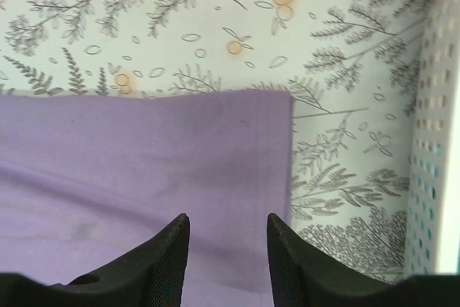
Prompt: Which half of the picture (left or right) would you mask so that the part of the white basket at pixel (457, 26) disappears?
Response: Right

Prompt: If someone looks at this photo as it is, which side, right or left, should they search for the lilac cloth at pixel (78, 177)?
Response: Left

